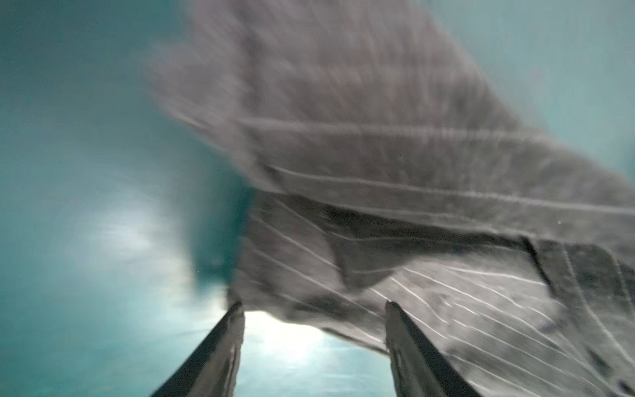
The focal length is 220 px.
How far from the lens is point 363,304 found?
0.13 metres

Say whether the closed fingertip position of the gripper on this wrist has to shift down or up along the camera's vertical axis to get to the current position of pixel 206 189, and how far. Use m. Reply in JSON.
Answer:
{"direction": "up", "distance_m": 0.052}

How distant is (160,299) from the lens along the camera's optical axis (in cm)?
9.8

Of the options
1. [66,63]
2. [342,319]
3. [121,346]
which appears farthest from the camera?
[342,319]

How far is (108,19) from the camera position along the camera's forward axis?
0.08 meters

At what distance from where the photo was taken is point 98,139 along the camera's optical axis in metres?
0.08

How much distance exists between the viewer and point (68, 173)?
0.08 metres

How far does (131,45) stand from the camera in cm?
7.9

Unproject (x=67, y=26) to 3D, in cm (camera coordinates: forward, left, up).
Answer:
(7.3, 8.2, 5.2)

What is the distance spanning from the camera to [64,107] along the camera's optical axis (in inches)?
3.03

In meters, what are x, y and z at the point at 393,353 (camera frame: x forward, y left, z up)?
(0.089, -0.032, -0.060)

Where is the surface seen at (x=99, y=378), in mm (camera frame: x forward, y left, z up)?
(97, 94, -76)

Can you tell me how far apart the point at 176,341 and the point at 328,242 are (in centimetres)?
8.4

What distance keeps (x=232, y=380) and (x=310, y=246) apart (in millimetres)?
58

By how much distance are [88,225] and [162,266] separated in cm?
3.0

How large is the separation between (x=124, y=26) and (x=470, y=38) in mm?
156

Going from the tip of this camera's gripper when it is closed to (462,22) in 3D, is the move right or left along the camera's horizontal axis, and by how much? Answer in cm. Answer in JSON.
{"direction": "right", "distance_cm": 7.7}

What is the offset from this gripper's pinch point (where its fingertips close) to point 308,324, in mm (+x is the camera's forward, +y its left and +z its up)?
(27, 3, -16)

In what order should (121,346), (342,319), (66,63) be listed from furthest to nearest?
1. (342,319)
2. (121,346)
3. (66,63)

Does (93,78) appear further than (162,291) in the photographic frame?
No

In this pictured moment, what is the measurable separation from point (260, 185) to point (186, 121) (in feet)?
0.12

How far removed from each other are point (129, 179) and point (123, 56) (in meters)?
0.04

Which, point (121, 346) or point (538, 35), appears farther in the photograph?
point (538, 35)

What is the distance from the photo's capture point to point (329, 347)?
130 millimetres

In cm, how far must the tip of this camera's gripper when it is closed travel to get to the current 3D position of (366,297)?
4.6

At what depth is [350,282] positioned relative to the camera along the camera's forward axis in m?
0.12

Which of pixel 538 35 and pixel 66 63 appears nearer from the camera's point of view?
pixel 66 63
